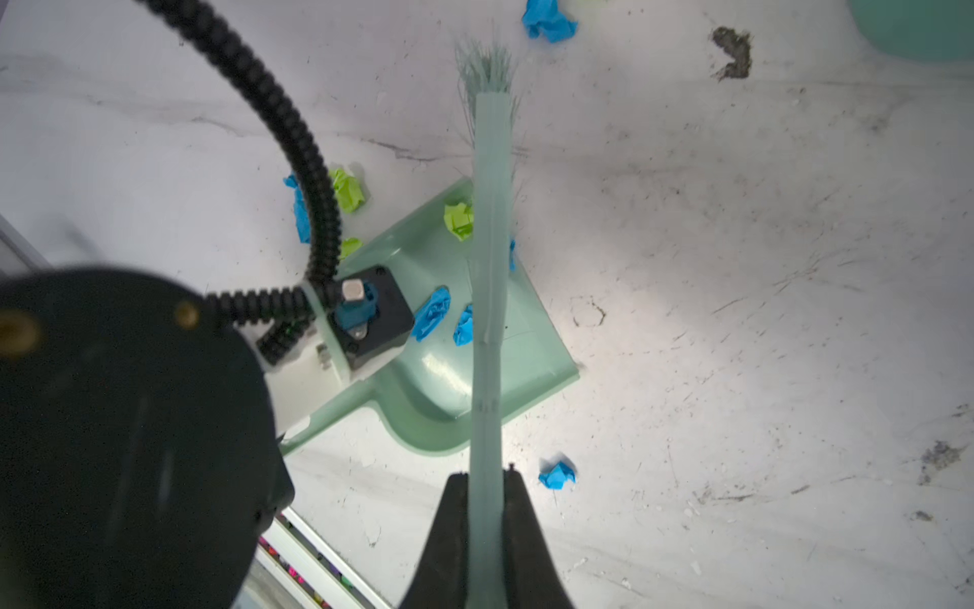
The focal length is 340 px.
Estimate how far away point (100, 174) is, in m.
0.296
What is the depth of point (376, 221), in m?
0.252
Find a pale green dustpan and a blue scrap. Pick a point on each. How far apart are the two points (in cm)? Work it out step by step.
Pale green dustpan: at (417, 392), depth ≈ 25.3 cm
Blue scrap: at (543, 20), depth ≈ 21.2 cm
Offset in the image plane ≈ 24.2 cm
Depth offset = 25.3 - 21.2 = 4.1 cm
Straight-line distance = √(offset in the image plane² + depth offset²) = √(24.2² + 4.1²) = 24.5 cm
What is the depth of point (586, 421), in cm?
23.5
